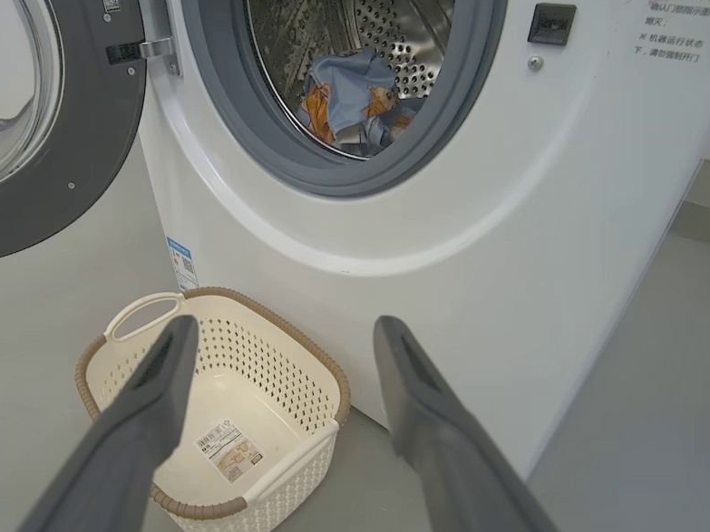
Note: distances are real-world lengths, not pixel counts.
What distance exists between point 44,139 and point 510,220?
1.436 feet

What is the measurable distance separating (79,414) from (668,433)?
736mm

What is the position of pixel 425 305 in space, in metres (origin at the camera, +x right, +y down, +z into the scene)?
(0.059, 0.034, 0.406)

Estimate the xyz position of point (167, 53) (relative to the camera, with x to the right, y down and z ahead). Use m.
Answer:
(-0.202, -0.232, 0.453)

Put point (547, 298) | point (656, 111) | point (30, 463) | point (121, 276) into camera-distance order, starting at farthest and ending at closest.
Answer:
point (121, 276)
point (30, 463)
point (547, 298)
point (656, 111)

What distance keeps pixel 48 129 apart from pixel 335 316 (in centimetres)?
35.9

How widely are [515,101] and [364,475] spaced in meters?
0.409

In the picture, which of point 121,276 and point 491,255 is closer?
point 491,255

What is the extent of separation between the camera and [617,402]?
2.092 ft

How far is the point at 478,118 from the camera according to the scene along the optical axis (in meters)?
0.318

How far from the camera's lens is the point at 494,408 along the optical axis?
41.7 cm

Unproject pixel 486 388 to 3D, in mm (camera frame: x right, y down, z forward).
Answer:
(109, 104, 411)

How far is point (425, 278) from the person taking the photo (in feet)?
1.282

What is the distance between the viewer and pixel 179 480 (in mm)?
478

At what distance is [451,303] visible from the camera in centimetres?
38.7

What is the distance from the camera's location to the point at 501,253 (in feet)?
1.105

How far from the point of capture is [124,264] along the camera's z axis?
0.810 m

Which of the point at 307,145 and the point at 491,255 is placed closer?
the point at 491,255

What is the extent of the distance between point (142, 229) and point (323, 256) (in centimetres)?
61.7

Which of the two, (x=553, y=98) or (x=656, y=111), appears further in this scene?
(x=553, y=98)

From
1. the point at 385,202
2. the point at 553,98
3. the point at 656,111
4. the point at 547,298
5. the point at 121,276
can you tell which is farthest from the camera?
the point at 121,276

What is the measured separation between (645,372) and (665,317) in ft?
0.485

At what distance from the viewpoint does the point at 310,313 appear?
51.9 centimetres
